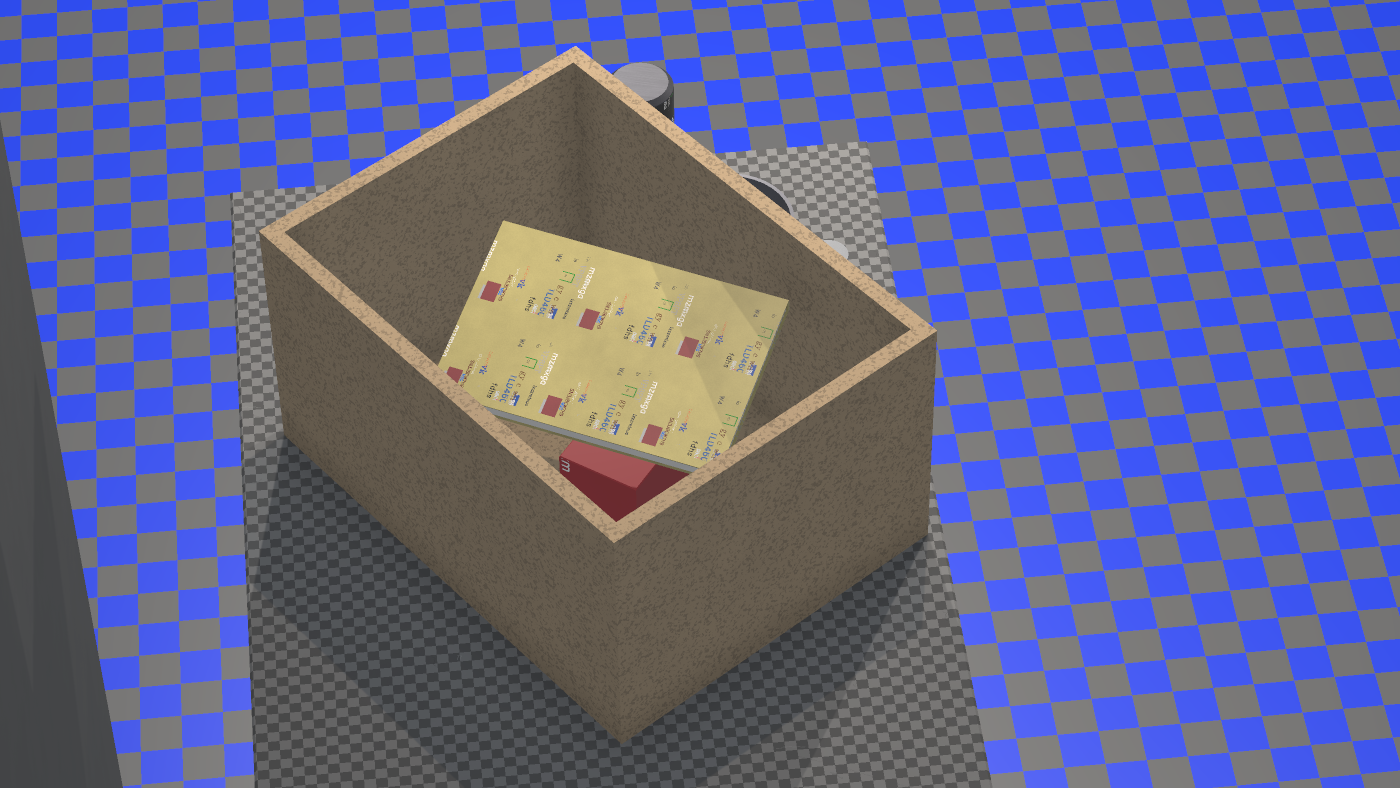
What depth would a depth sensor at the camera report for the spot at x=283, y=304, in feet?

10.0

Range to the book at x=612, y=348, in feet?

9.8

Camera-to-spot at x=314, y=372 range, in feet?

10.0

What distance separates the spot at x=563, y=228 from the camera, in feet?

10.6

